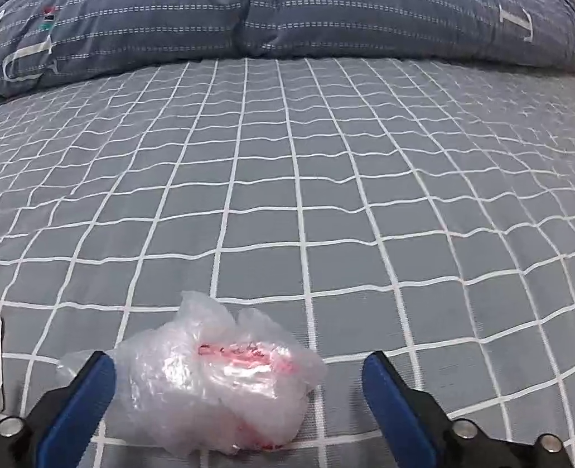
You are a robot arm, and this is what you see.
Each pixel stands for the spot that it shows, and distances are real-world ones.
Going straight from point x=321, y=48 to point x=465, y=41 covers 30 cm.
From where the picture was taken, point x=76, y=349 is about 15 cm away.
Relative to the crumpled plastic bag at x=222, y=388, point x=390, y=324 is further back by 6 cm.
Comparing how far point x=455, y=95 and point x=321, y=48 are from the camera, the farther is point x=321, y=48.
